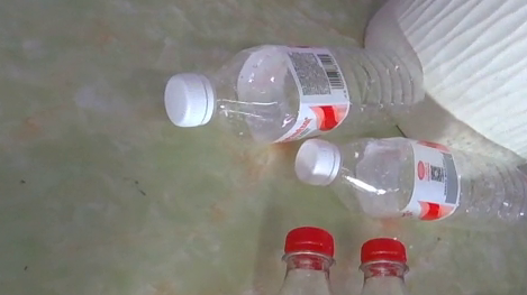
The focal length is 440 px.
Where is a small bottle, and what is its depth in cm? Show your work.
Pixel: (397, 177)
Edges: (413, 217), (418, 141)
Size in pixels = sqrt((418 - 413)^2 + (217 - 141)^2) = 76 px
Real size: about 5.7 cm
Depth = focal length * real size / size in pixels = 440 * 5.7 / 76 = 33.0 cm
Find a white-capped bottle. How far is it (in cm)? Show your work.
Pixel: (276, 93)
Edges: (293, 47), (293, 139)
Size in pixels = 139 - 47 = 92 px
Real size: about 6.1 cm
Depth = focal length * real size / size in pixels = 440 * 6.1 / 92 = 29.2 cm
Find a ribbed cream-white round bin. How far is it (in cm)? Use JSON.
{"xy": [497, 12], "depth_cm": 33.4}
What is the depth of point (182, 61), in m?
0.324
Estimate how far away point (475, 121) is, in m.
0.395
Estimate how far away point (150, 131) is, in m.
0.287
